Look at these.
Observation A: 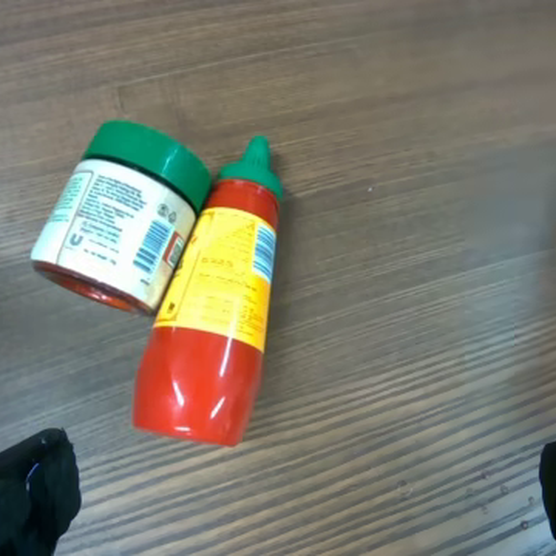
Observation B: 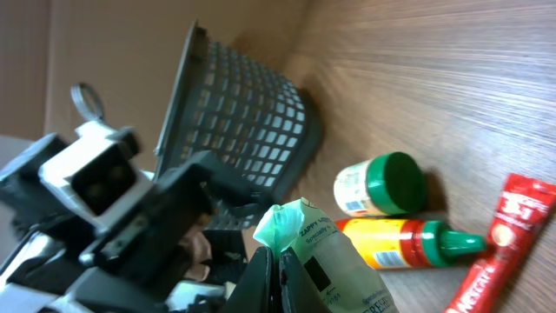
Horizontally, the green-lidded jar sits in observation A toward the left.
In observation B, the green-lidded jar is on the right.
